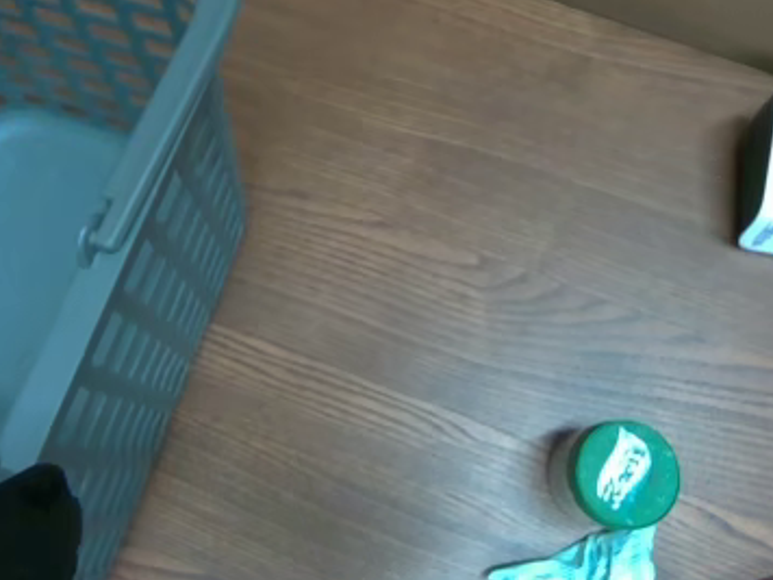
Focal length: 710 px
Input: how wide the jar is?
Output: 6.3 centimetres
